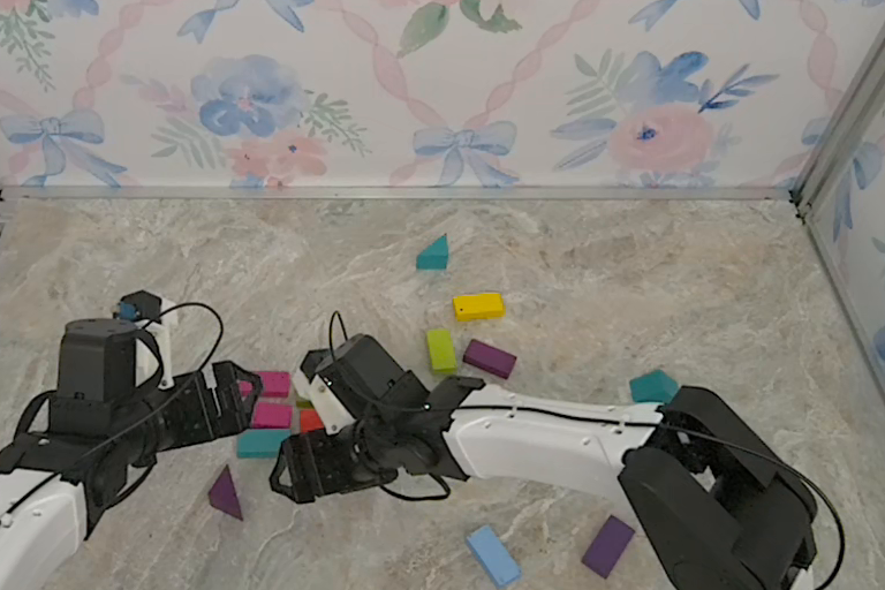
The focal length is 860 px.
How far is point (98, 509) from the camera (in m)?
0.62
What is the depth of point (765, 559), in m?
0.53
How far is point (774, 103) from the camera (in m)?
1.15
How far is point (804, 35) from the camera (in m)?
1.07
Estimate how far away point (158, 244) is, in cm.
117.2
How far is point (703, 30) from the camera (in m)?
1.07
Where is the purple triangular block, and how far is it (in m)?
(224, 493), 0.926 m
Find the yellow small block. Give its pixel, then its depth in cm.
(468, 309), 110.1 cm
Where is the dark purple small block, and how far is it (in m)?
(499, 362), 1.057 m
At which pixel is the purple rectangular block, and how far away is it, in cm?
(606, 550), 90.4 cm
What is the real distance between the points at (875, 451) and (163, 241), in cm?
91.3
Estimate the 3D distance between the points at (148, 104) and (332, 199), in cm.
28.6
